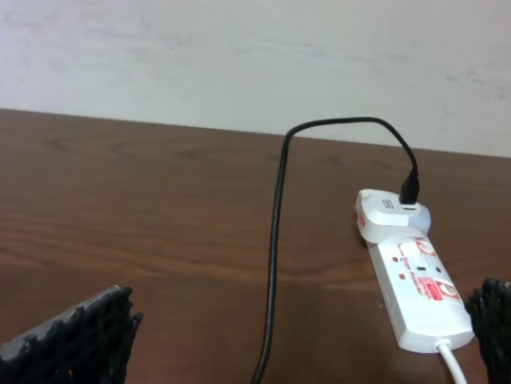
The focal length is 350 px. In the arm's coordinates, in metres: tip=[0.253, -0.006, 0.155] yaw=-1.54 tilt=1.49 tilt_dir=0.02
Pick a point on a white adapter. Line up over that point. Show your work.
White adapter: at (393, 211)
Spot straight below the gripper: below the picture
Offset right in the picture ≈ 0.105 m
Offset up in the picture ≈ 0.217 m
Picture right, in the arm's axes = (cos(yaw), sin(yaw)) = (cos(-1.54), sin(-1.54)) = (0.031, -1.000)
Picture up, in the arm's axes = (-sin(yaw), cos(yaw)) = (1.000, 0.031)
Move = offset right * picture right + offset up * picture up = 0.105 * (0.031, -1.000) + 0.217 * (1.000, 0.031) = (0.220, -0.098) m
Target = tip + move = (0.253, -0.006) + (0.220, -0.098) = (0.473, -0.104) m
Distance to move = sqrt(0.220^2 + (-0.098)^2) = 0.241 m
Already lined up (within 0.02 m)? 0.241 >= 0.02, so no
